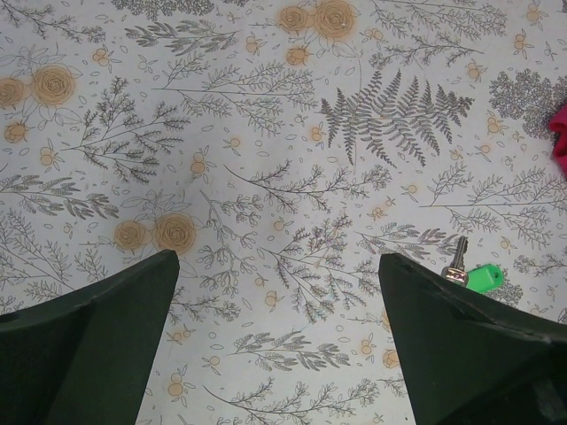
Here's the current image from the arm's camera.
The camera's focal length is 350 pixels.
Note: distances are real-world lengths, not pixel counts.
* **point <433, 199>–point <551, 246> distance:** 13 centimetres.
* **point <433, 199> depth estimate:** 33 centimetres.
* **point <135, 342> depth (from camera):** 11 centimetres.
